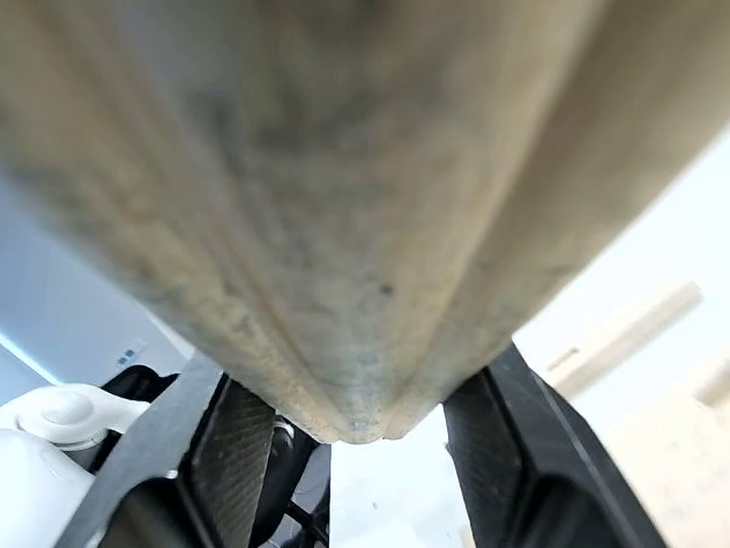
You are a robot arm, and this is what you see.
Is the spot at pixel (101, 416) less than 0.17 m from the camera?
A. Yes
B. No
-> B.
Checking: how far is the spot at pixel (462, 382) from my camera right now?
A. 0.070 m
B. 0.047 m
C. 0.032 m
-> A.
How far off is the spot at pixel (556, 415) from the spot at pixel (462, 382)?
A. 0.017 m
B. 0.030 m
-> A.
